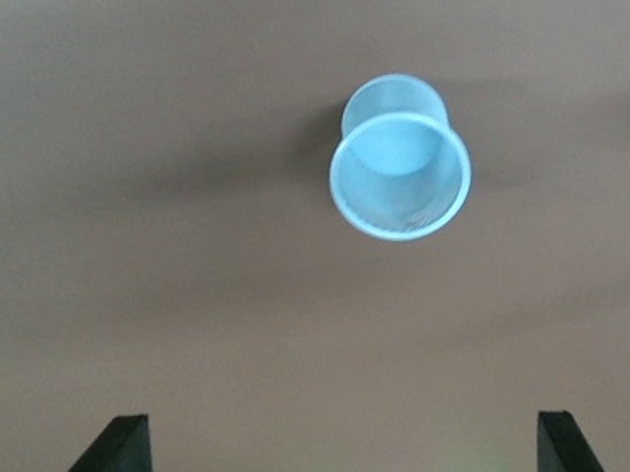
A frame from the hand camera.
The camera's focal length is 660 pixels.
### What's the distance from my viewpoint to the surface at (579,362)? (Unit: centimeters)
Maybe 59 centimeters.

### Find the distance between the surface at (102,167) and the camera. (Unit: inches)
Close to 21 inches.

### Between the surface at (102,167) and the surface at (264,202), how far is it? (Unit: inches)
Straight line: 5 inches.

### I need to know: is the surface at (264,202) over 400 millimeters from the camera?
Yes.

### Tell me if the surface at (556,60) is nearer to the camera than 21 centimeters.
No.

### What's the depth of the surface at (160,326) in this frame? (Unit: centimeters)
Roughly 61 centimeters from the viewpoint.

